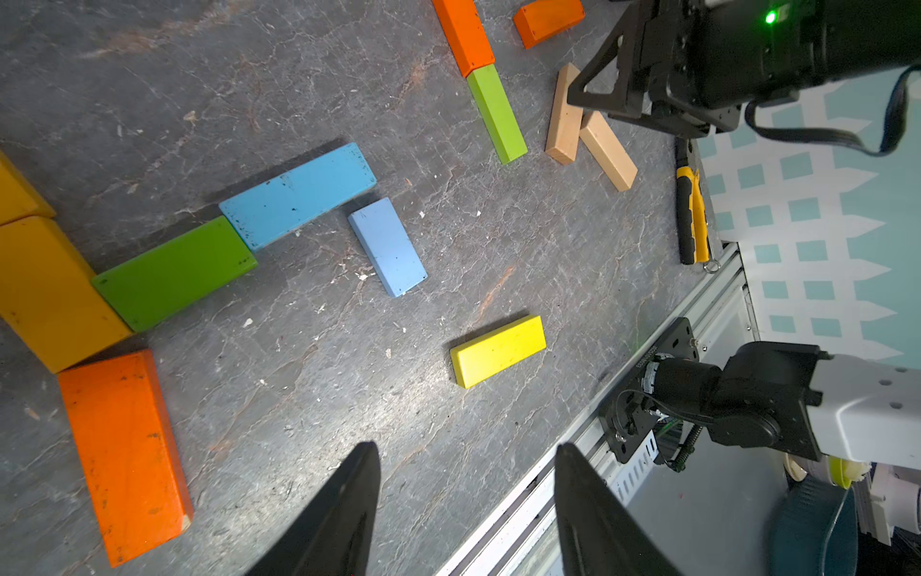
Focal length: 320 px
The forward offset of the yellow painted block at pixel <500, 349> from the gripper's fingertips along the approach axis is 14.9 cm.
In the plane at right angles to the fingers, the tool must move to align with the green block at pixel <174, 274> by 14.7 cm left and 1.6 cm up.
The distance between the camera and the green block at pixel <174, 274> comes out to 16.3 cm.
